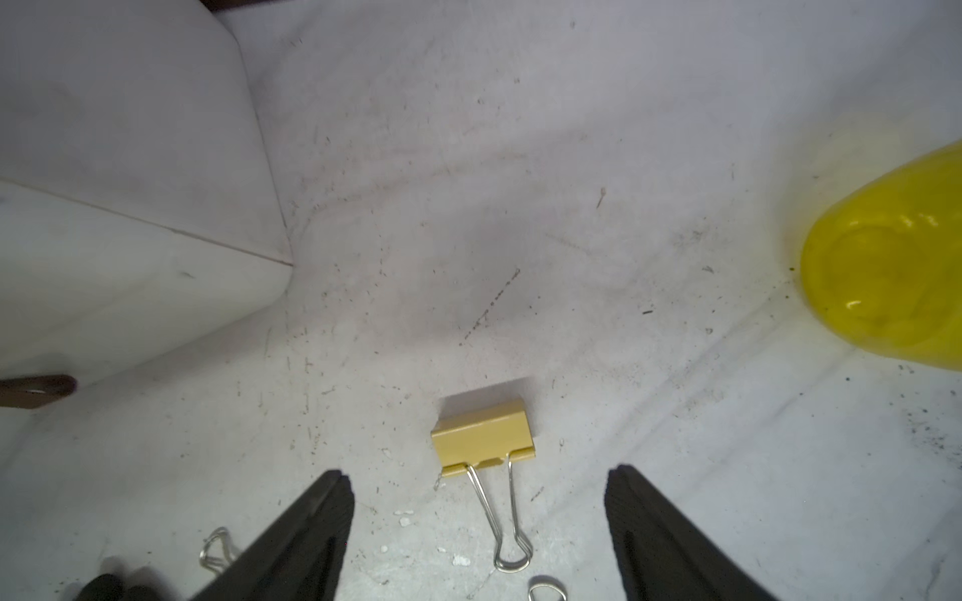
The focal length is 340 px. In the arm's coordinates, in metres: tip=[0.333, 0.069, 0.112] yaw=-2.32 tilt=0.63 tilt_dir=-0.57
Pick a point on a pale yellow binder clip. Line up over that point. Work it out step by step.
Pale yellow binder clip: pixel (484, 435)
Where the gripper would land: (496, 423)
Gap right in the picture ~ -0.007 m
Gap up in the picture ~ -0.006 m
Picture right, in the arm's axes = (cos(yaw), sin(yaw)) = (cos(-2.32), sin(-2.32)) = (-0.681, -0.732)
Picture up, in the arm's axes = (-sin(yaw), cos(yaw)) = (0.732, -0.681)
Move = gap right * picture right + gap up * picture up = -0.007 * (-0.681, -0.732) + (-0.006) * (0.732, -0.681) = (0.000, 0.009) m
Target = tip + move = (0.333, 0.069) + (0.000, 0.009) = (0.333, 0.078) m
Length of the move = sqrt(0.000**2 + 0.009**2) = 0.009 m
Lined up already (within 0.02 m)? 0.009 < 0.02, so yes
